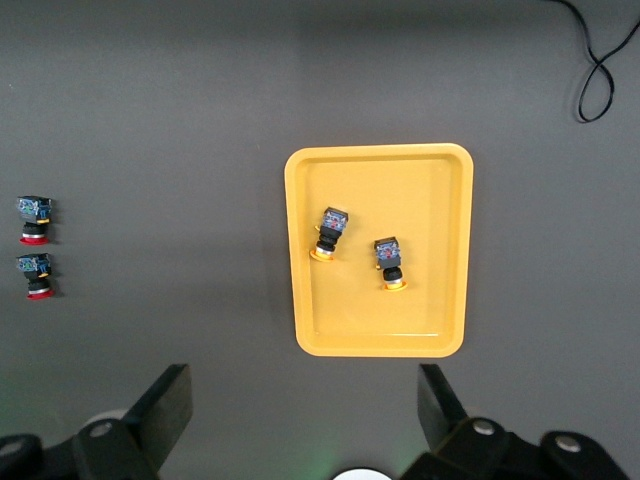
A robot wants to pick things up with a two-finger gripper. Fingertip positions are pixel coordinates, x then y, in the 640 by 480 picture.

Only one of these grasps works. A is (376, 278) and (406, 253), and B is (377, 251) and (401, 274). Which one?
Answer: A

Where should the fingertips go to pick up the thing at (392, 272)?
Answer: [[372, 266], [406, 259]]

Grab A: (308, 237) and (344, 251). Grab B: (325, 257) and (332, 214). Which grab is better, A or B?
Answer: A

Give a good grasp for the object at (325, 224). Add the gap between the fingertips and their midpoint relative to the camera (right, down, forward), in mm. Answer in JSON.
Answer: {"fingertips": [[314, 227], [346, 238]], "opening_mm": 53, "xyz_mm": [12, -13, 600]}

